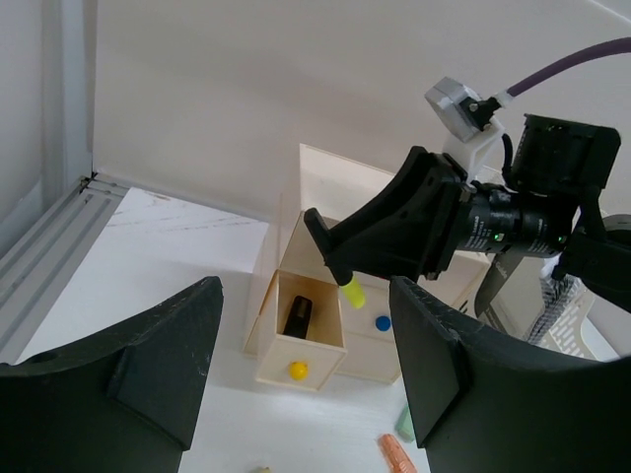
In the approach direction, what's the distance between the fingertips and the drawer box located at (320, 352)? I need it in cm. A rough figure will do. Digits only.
7
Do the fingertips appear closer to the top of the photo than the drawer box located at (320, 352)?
yes
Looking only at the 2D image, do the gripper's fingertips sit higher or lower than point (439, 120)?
lower
